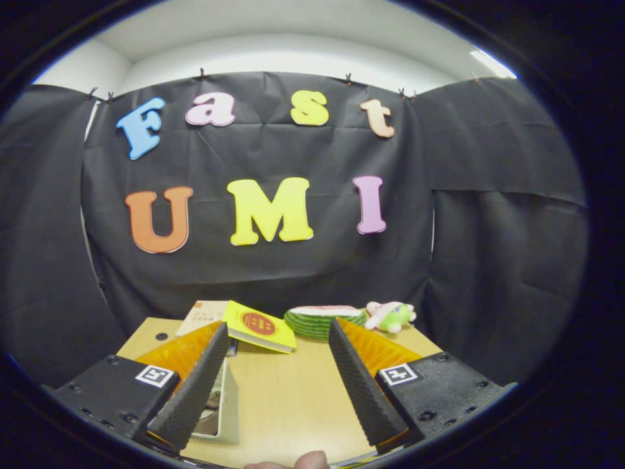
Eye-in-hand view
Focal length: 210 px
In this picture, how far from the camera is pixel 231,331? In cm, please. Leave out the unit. 52.0
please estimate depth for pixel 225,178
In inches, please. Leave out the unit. 29.3
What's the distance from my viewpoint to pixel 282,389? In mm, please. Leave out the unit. 409
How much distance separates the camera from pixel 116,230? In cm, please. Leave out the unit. 60.5
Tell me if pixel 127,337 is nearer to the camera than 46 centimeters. No.
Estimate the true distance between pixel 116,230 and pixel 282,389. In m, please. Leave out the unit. 0.945
